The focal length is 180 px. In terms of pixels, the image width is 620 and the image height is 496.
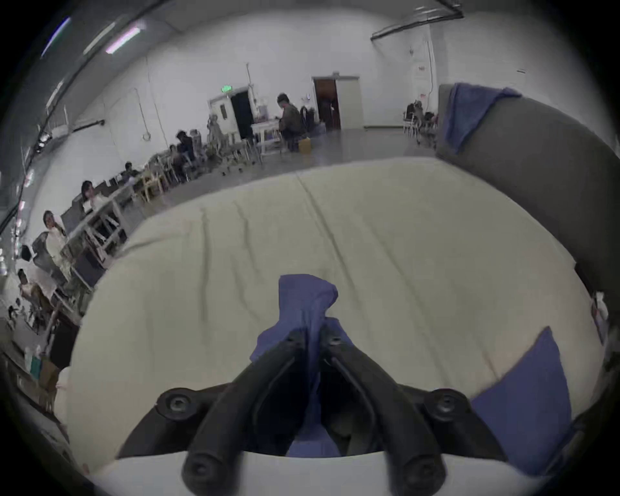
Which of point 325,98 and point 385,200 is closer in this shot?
point 385,200

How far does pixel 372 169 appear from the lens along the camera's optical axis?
0.817 metres

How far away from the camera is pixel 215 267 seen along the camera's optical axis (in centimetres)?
44.2

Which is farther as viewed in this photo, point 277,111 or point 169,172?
point 277,111

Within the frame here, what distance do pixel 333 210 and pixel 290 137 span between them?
136.94 inches

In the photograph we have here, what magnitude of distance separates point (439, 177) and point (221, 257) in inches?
37.75

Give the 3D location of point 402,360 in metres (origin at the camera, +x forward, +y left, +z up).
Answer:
(0.228, -0.143, -0.174)

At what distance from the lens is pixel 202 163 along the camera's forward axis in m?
3.513

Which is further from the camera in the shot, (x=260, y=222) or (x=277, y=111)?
(x=277, y=111)

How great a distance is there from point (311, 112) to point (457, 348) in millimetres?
4230

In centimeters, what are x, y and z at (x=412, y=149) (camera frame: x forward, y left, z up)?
(339.0, -231.7, 225.6)

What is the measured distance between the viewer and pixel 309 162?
300.1cm

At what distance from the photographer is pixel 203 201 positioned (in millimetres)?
816

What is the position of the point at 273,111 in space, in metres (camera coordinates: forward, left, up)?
(4.902, 1.200, 4.532)

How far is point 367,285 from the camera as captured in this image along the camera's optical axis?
344 mm

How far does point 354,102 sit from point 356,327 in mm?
7320

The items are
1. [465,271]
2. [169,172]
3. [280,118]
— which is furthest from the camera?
[169,172]

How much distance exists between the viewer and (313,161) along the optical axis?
3.035 m

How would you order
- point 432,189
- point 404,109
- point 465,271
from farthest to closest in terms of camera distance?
point 404,109
point 432,189
point 465,271

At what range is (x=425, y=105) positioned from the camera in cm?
460.9

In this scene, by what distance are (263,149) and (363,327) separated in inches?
160.81

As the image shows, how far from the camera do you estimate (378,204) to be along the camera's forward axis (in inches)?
21.94

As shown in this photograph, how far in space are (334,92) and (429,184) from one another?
6.584 metres
